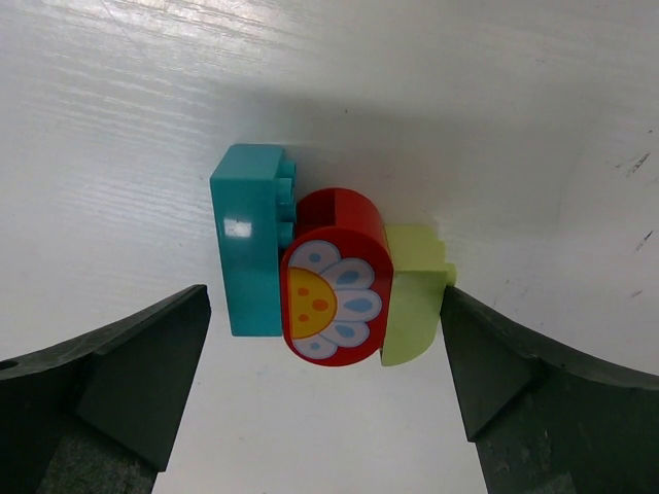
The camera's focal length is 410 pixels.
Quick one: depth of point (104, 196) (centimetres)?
15.6
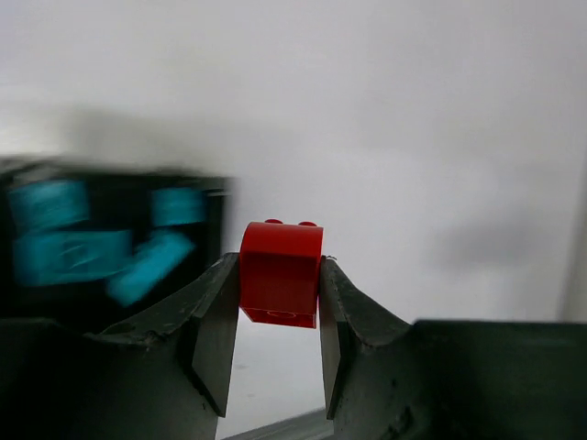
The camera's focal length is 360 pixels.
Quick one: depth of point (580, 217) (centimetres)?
72.0
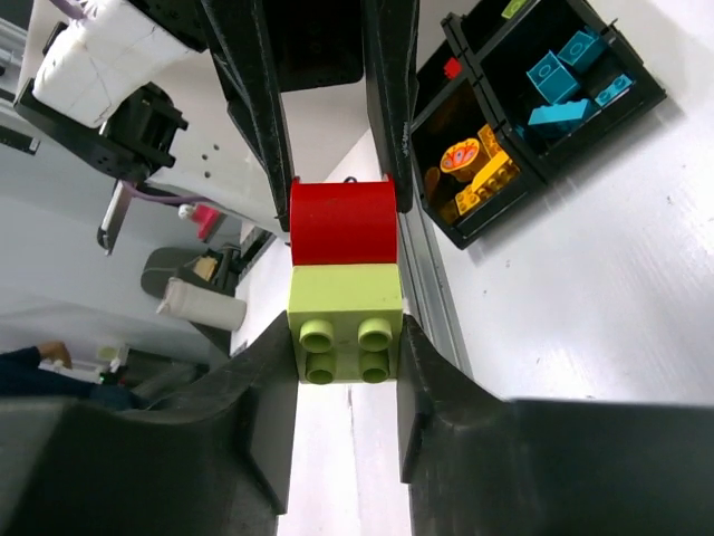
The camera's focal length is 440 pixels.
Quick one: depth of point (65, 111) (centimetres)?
37.5
